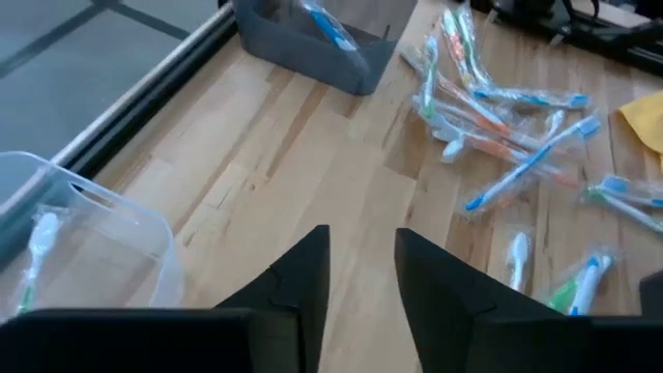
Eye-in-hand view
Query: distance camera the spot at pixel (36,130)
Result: about 129.5 cm
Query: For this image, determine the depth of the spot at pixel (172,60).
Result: about 36.6 cm
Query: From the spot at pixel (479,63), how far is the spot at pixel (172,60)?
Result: about 39.5 cm
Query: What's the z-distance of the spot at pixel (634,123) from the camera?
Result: about 44.6 cm
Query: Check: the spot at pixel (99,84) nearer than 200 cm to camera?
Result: yes
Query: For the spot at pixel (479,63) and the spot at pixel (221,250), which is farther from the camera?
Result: the spot at pixel (479,63)
